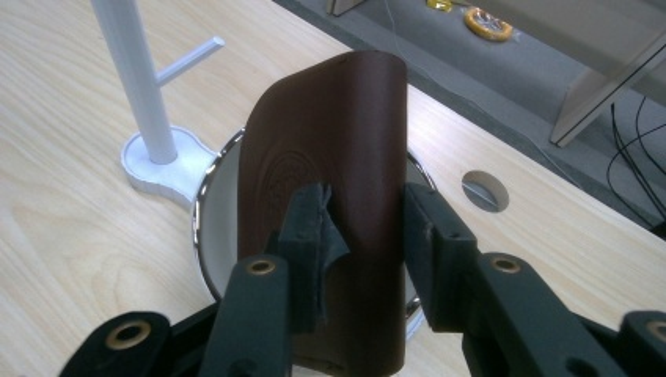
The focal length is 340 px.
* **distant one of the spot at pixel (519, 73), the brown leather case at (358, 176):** the spot at pixel (519, 73)
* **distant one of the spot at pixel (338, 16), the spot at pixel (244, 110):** the spot at pixel (338, 16)
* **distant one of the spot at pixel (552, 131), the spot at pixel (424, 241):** the spot at pixel (552, 131)
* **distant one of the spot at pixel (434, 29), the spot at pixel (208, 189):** the spot at pixel (434, 29)
